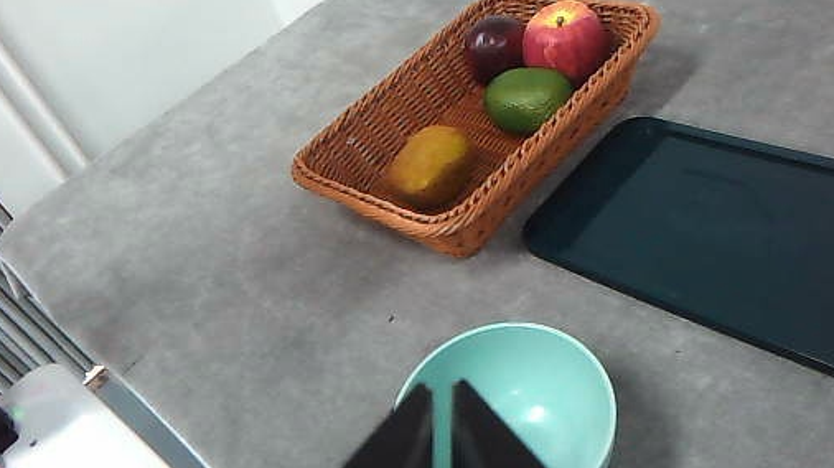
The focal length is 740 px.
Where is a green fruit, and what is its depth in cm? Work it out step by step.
Position in the image: (528, 98)
Opposite edges: (495, 124), (550, 69)
Apparent size = √((550 - 495)² + (124 - 69)²) = 78 px
Physical size ≈ 6.1 cm
Depth = focal length × physical size / apparent size = 740 × 6.1 / 78 = 57.9 cm
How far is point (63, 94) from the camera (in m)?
1.405
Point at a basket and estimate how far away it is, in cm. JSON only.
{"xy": [376, 149], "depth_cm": 64.9}
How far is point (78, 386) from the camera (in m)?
0.577
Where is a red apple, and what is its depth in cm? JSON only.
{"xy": [566, 37], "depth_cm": 59.9}
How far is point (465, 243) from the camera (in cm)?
53.7
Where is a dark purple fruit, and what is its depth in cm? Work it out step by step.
Position in the image: (496, 46)
Opposite edges: (467, 60), (523, 30)
Apparent size = √((523 - 467)² + (60 - 30)²) = 64 px
Physical size ≈ 5.6 cm
Depth = focal length × physical size / apparent size = 740 × 5.6 / 64 = 64.8 cm
